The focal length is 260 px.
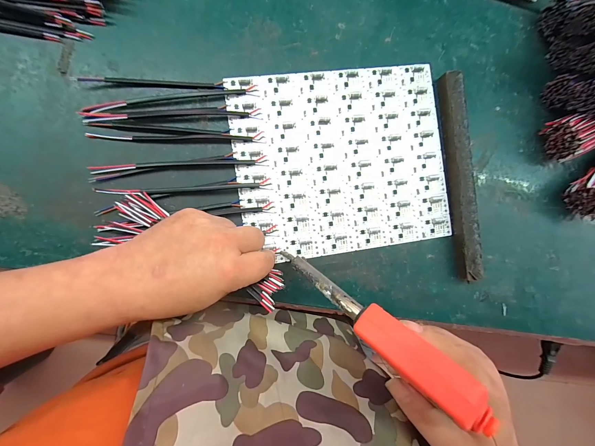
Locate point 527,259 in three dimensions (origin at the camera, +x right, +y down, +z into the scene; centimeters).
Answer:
(28.8, 4.6, 32.0)

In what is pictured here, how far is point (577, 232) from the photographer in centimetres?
33.4

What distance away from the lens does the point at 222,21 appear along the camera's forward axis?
0.922 feet

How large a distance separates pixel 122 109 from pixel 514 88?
46.5 centimetres

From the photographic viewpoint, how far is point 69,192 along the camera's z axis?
254 millimetres

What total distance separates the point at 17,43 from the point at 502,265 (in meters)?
0.581

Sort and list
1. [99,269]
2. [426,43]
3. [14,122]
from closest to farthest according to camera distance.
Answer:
[99,269]
[14,122]
[426,43]

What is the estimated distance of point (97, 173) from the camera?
0.258 m

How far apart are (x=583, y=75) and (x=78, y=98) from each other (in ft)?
1.825

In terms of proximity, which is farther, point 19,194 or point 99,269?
point 19,194

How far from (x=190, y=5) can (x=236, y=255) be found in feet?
0.920

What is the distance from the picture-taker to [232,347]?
209 mm

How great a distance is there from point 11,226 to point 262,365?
275mm

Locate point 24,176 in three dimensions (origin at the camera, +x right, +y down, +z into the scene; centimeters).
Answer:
(-26.7, -4.6, 25.0)

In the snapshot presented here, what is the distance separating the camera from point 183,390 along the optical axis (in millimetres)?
175

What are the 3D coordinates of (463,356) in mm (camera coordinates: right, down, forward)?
(117, 95, 181)

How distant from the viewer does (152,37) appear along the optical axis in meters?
0.269

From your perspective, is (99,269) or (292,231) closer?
(99,269)

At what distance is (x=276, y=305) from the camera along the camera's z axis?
27.9 centimetres

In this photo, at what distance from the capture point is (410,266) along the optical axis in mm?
299

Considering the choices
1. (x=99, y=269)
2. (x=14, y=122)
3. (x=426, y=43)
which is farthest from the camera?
(x=426, y=43)

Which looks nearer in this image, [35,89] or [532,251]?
[35,89]
